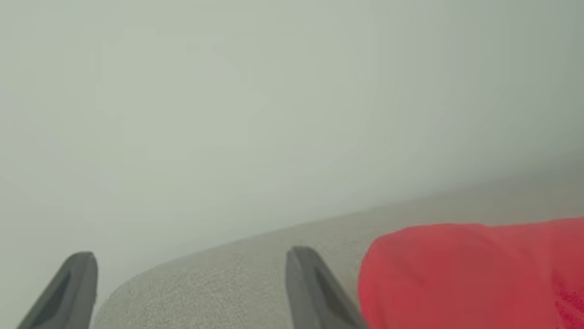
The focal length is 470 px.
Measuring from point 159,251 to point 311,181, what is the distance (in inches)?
8.57

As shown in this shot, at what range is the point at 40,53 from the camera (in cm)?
45.3

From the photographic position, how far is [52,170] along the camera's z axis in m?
0.499

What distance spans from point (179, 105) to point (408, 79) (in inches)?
11.06

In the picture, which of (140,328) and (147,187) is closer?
(140,328)

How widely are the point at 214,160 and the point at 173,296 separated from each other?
235mm

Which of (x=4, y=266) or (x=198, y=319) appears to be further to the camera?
(x=4, y=266)

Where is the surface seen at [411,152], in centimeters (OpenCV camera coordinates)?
(15.3, -1.4, 67.6)

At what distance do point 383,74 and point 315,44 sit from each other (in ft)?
0.320

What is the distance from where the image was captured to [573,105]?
0.750m

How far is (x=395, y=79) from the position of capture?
62.2cm

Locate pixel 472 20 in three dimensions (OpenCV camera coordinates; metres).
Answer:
(0.205, -0.166, 0.630)

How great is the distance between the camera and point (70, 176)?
509 millimetres

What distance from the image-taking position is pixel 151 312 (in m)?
0.357

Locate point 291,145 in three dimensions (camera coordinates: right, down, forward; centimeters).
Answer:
(-0.3, -2.3, 60.4)

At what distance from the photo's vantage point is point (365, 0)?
56.6 cm

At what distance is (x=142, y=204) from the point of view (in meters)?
0.557

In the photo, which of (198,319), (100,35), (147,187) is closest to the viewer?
(198,319)

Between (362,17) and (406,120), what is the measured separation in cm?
14.8

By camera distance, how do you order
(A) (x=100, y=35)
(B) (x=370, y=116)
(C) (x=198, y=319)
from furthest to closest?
(B) (x=370, y=116)
(A) (x=100, y=35)
(C) (x=198, y=319)

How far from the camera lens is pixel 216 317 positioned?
332 mm

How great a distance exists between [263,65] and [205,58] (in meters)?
0.067

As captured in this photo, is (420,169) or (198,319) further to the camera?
(420,169)
